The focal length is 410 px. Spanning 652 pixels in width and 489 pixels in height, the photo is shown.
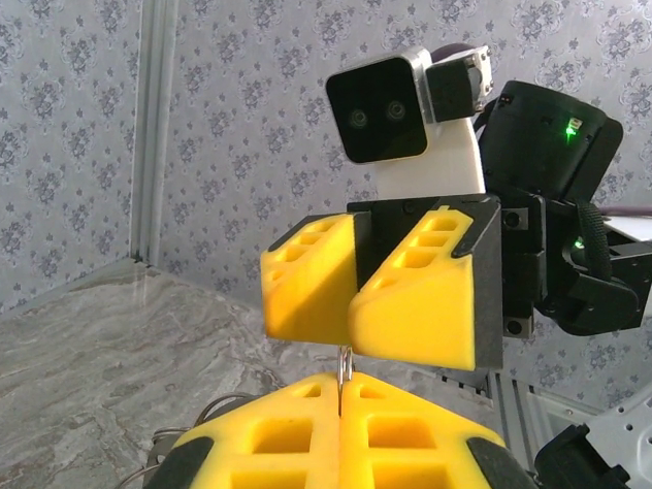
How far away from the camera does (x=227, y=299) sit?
74.6 cm

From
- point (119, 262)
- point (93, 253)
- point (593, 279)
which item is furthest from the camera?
point (119, 262)

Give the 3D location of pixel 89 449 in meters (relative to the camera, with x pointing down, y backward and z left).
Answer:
(0.217, -0.428, 0.251)

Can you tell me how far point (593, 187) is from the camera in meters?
0.226

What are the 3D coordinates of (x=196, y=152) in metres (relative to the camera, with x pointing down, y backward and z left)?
(-0.176, -0.775, 0.247)

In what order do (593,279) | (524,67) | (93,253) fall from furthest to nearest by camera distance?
(93,253) → (524,67) → (593,279)

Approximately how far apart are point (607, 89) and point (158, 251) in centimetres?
85.0

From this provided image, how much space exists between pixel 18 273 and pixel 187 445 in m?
0.713

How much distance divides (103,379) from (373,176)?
497 mm

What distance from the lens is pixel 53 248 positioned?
0.665 m

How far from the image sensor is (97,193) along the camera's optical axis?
719 millimetres

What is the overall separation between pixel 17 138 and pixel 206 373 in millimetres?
415

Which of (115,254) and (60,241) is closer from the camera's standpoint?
(60,241)

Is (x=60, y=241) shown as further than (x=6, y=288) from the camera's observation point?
Yes

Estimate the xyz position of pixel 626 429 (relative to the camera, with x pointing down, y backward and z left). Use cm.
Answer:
(16.9, -36.2, -27.5)

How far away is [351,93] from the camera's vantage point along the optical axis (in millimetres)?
174

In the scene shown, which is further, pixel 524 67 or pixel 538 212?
pixel 524 67

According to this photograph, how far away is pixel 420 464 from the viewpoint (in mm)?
58

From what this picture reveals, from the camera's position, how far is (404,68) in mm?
158

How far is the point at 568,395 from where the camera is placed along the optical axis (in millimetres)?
696

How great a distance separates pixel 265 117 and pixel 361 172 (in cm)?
19.7

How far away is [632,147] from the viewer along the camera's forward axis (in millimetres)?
573

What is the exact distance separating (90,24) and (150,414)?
565 millimetres
